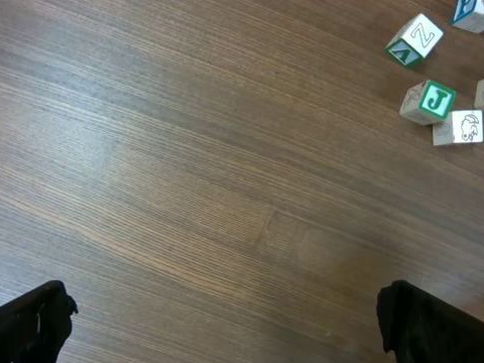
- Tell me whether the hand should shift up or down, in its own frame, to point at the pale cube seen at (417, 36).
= up
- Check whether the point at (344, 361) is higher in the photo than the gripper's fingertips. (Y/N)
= N.
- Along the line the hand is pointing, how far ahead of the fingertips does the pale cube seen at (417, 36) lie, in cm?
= 26.4
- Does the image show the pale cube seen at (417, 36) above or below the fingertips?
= Above.
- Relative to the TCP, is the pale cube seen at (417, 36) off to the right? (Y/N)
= Y.
